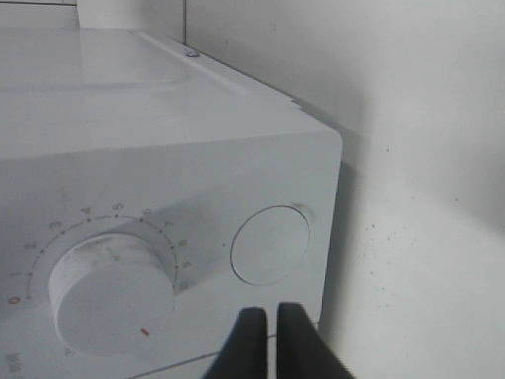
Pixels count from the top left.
Depth to the round button, please. No need to be exact. Answer: 7in.
